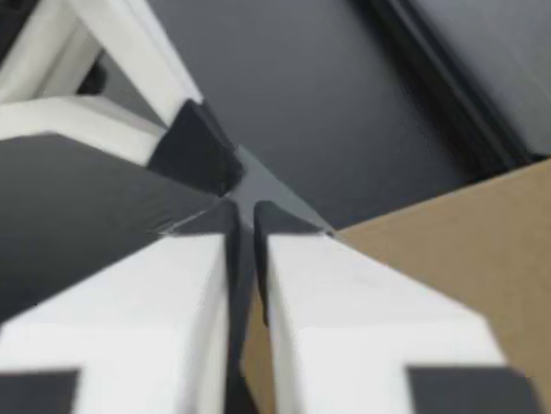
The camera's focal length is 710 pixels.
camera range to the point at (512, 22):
498 mm
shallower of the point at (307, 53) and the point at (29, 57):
the point at (29, 57)
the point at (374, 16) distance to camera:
505 mm
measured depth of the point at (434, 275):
269 mm
